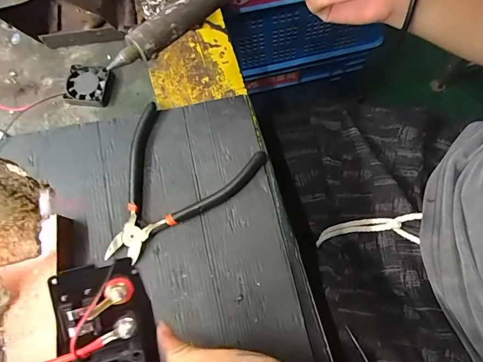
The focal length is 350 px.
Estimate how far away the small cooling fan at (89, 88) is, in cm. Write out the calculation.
Edge pixels: (65, 84), (113, 84)
True span parallel to the image plane: about 4.8 cm
Span in the image = 113 - 65 = 48 px
Distance = focal length * true span / span in the image = 350 * 4.8 / 48 = 35.0 cm
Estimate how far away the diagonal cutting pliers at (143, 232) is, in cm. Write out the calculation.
Edge pixels: (104, 260), (266, 155)
True span parallel to the image plane: about 17.5 cm
Span in the image = sqrt((266 - 104)^2 + (260 - 155)^2) = 193 px
Distance = focal length * true span / span in the image = 350 * 17.5 / 193 = 31.7 cm
